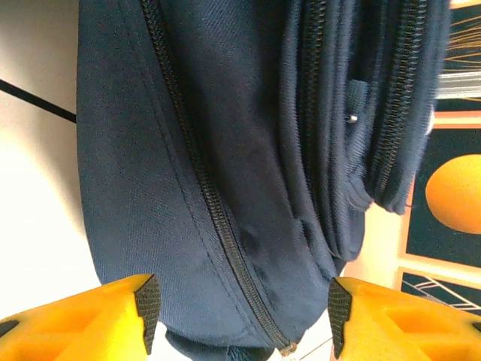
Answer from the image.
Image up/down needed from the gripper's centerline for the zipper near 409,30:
Up.
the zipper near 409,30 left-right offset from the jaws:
5 cm right.
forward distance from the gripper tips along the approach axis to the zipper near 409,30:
4 cm.
